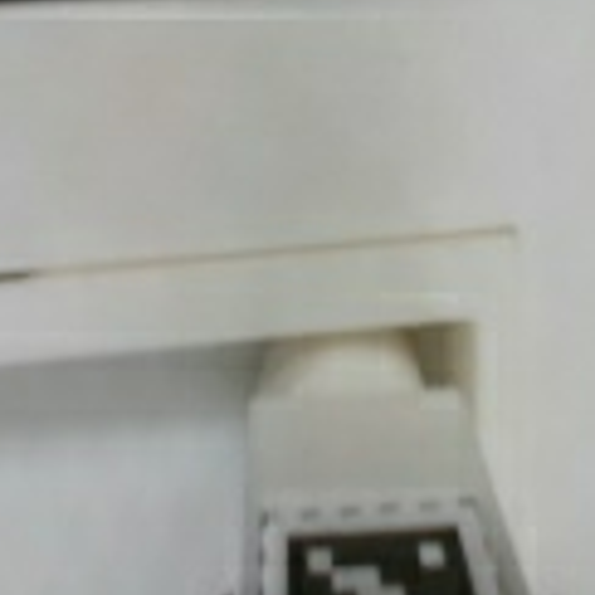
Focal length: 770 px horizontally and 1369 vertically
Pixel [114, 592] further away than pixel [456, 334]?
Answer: yep
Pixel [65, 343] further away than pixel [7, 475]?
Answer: nope
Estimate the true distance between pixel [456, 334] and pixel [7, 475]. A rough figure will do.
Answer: Approximately 82 mm.
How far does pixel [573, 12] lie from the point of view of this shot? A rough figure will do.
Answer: Approximately 107 mm.
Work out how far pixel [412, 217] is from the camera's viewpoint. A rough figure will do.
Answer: Its depth is about 111 mm.
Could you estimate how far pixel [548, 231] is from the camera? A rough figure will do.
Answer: Estimated at 111 mm.
